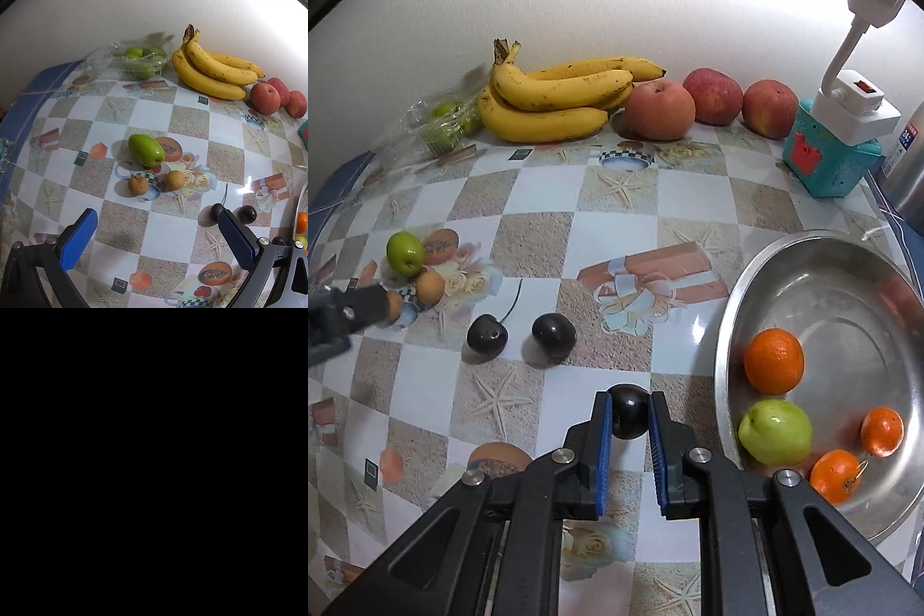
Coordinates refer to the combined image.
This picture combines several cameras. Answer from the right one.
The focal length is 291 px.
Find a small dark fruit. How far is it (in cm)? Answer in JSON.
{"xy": [630, 410], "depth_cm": 12.4}
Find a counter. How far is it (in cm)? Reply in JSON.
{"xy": [542, 199], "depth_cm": 22.7}
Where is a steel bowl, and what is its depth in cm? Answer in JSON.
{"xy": [860, 285], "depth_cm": 18.8}
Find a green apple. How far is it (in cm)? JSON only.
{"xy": [776, 432], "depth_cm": 12.8}
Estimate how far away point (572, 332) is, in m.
0.172
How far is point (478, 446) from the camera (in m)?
0.161
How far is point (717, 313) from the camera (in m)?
0.190
